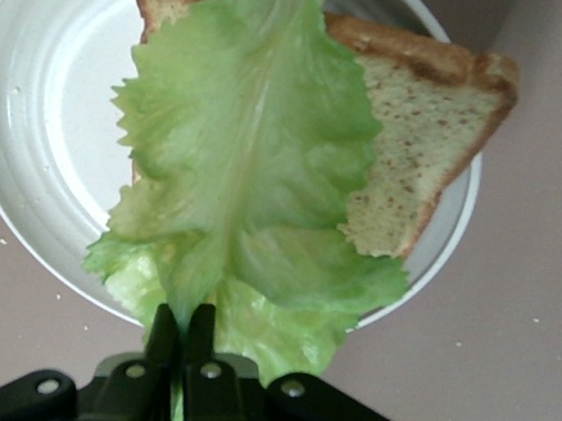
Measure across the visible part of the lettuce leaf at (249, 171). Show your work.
Actual span ≈ 7.3 cm
Endpoints: (121, 194), (373, 150)
Span in pixels = √((373 - 121)² + (194 - 150)²) = 256 px
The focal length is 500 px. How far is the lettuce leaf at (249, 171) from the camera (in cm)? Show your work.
Distance from the camera = focal length · actual span / span in pixels = 500 · 7.3 / 256 = 14.3 cm
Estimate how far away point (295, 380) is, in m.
0.110
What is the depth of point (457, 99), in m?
0.142
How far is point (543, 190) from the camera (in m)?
0.198
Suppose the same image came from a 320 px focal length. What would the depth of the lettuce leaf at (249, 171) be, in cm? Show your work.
Distance from the camera = focal length · actual span / span in pixels = 320 · 7.3 / 256 = 9.1 cm
